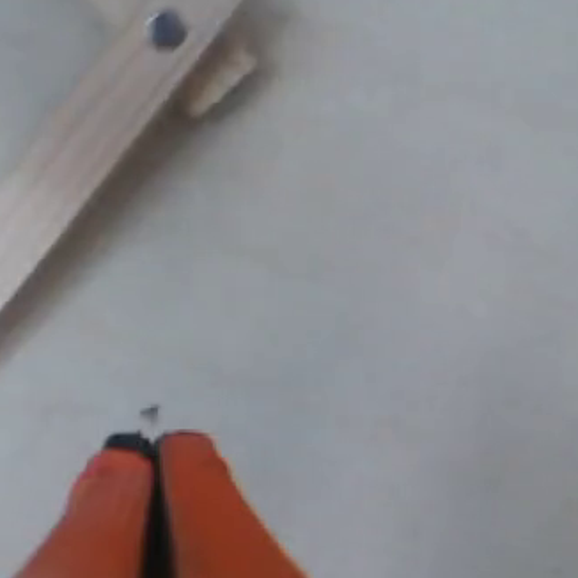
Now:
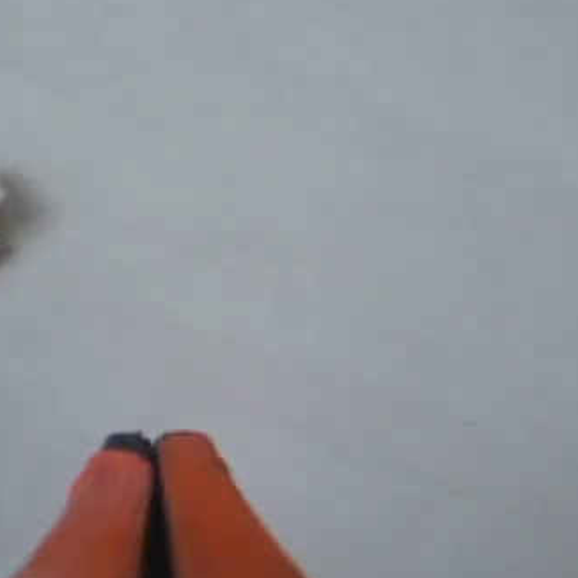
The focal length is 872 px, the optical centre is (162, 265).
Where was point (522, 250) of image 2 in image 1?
out of view
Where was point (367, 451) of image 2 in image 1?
out of view
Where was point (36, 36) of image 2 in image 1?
out of view
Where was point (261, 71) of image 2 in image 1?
out of view
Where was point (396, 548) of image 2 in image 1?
out of view
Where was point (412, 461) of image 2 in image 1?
out of view
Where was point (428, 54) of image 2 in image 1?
out of view
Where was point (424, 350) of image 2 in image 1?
out of view
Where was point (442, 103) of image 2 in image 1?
out of view
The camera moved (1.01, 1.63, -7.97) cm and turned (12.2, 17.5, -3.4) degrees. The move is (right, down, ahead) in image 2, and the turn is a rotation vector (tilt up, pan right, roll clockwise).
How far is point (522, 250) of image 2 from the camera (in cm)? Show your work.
In image 1: out of view, so can't triangulate
Depth by eye ~ 29.6 cm
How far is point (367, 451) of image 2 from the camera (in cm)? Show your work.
In image 1: out of view, so can't triangulate
Depth by eye ~ 28.2 cm
